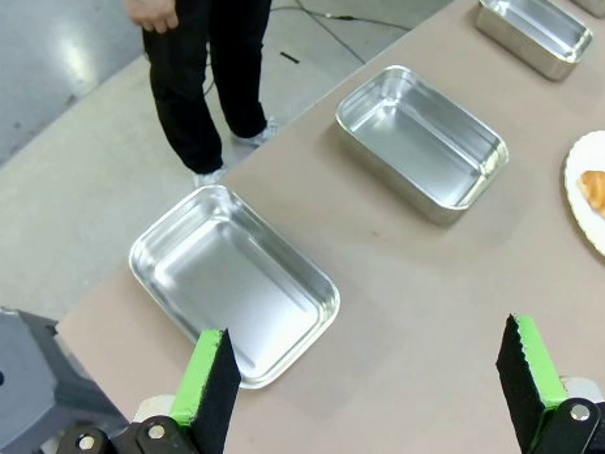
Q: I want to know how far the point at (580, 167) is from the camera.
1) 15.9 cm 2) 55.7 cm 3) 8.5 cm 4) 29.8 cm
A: 2
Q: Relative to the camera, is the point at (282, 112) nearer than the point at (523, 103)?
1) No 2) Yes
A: 1
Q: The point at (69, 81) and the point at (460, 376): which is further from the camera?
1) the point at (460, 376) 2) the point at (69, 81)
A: 2
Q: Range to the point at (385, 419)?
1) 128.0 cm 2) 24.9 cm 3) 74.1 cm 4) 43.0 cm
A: 4
